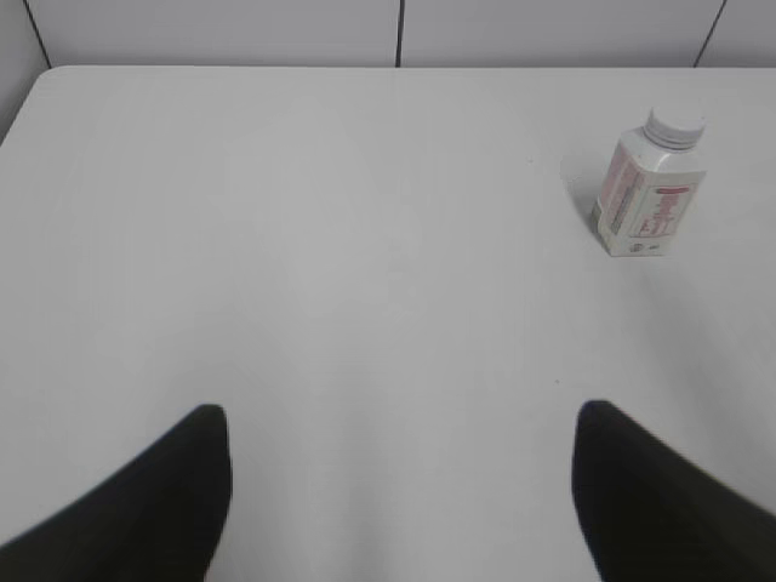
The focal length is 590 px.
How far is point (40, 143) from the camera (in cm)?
54.8
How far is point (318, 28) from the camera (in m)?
0.652
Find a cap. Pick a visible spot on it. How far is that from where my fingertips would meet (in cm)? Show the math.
Where the fingertips would meet: pixel (401, 447), depth: about 12.0 cm
Cap: pixel (674, 127), depth: about 38.5 cm
Ahead = object depth - fingertip depth = 38.5 - 12.0 = 26.5 cm
Right of the fingertips: about 18.1 cm
Down from the fingertips: about -12.7 cm
Total distance = sqrt(ahead^2 + right^2 + down^2) = sqrt(26.5^2 + 18.1^2 + (-12.7)^2) = 34.5 cm
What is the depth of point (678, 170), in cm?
39.4
